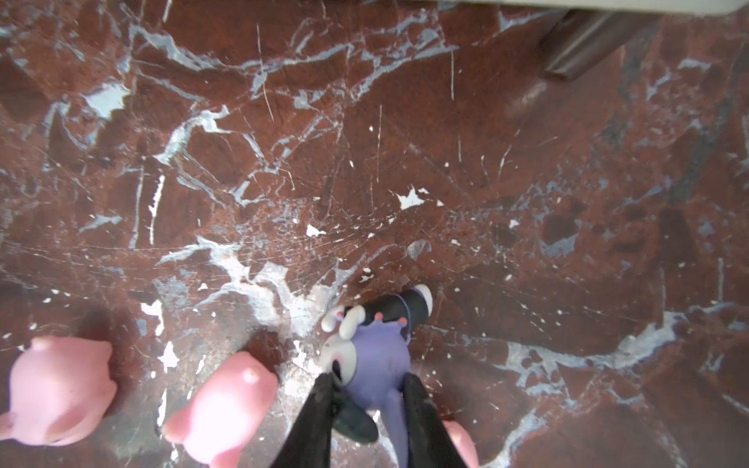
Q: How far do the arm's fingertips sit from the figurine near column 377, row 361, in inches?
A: Approximately 0.5 in.
